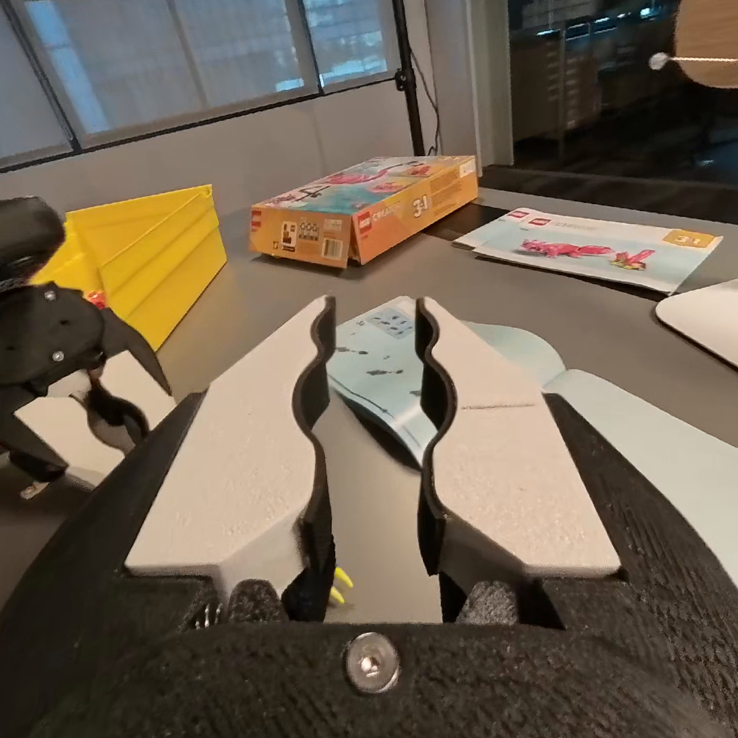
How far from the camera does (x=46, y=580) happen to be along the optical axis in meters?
0.065

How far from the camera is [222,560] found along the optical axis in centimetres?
6.6

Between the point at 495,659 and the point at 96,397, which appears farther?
the point at 96,397

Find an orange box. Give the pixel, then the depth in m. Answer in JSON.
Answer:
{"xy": [362, 217], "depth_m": 0.502}

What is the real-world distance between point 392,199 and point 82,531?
0.516 m

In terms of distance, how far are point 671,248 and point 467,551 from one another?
1.501ft

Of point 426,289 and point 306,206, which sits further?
point 306,206

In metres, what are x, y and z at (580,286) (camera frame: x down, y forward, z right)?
(-0.075, 0.401, 0.187)

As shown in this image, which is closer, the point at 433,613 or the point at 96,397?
the point at 433,613

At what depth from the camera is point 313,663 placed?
0.052 m

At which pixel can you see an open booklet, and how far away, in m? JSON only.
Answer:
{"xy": [719, 508], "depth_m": 0.212}

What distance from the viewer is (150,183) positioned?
267.7cm

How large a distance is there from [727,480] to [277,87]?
338.5 centimetres

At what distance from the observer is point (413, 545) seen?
23.0 cm

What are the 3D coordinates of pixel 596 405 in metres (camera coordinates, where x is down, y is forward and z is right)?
(0.021, 0.273, 0.135)

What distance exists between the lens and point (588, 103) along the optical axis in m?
3.461

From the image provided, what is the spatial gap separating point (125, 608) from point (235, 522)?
17 millimetres

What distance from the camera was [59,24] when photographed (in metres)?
2.263

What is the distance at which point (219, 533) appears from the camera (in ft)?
0.229

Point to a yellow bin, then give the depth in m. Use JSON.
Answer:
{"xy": [149, 258], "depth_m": 0.437}
